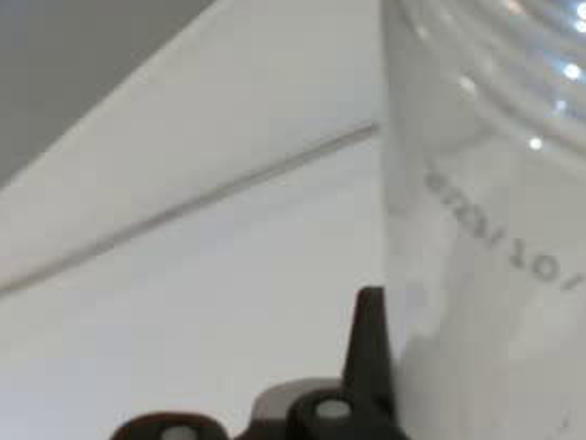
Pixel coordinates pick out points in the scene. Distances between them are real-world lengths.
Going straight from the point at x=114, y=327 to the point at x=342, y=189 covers 165 mm.
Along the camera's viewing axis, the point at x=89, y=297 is 838 mm out.
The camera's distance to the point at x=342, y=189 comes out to 794 mm.
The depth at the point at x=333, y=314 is 750 mm.
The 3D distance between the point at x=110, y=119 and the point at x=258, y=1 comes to 134 mm.
